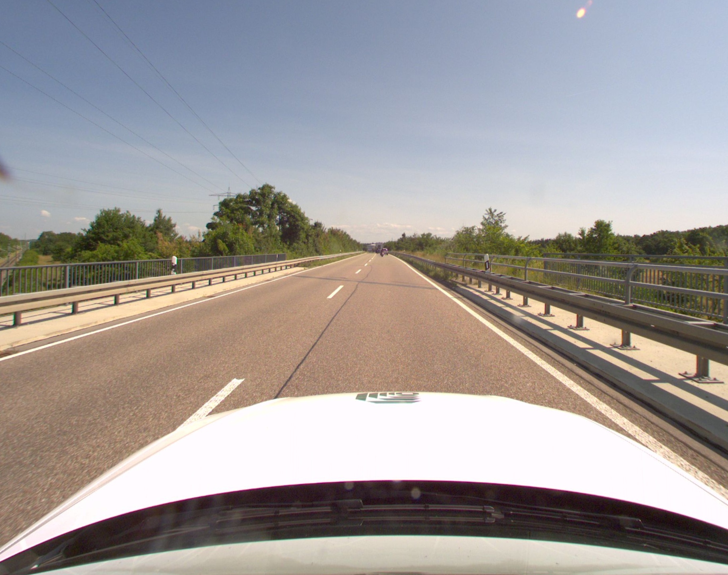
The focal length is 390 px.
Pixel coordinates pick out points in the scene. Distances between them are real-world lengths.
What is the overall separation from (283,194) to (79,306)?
35.3 metres

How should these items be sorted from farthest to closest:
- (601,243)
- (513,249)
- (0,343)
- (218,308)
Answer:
(601,243) > (513,249) > (218,308) > (0,343)

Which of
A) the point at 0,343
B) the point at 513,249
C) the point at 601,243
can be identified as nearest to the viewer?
the point at 0,343

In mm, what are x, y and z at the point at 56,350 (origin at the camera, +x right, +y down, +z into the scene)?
(-4795, 943, 6428)

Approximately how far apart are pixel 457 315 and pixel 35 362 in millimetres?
7308

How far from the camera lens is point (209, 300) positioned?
40.6 ft

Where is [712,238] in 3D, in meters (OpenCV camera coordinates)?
(11.34, -1.57, 11.94)

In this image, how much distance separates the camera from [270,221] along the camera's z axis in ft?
126

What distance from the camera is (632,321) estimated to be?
478 centimetres

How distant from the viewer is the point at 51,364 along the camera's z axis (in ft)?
18.5

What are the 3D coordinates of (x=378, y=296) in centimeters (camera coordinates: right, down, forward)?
(50, 25, 1255)

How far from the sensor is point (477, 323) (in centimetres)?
783

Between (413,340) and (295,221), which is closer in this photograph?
(413,340)

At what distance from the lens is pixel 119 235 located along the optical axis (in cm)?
6243

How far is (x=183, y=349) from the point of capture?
632cm

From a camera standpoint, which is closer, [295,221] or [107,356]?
[107,356]

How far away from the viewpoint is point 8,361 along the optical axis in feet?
19.0

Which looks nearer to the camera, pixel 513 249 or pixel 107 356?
pixel 107 356

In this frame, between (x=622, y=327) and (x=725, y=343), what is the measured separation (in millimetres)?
1532

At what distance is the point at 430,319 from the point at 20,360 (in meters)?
6.75

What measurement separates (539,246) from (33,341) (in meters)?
28.9

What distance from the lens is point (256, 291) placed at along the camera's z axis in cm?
1477

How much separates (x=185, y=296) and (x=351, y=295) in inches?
210
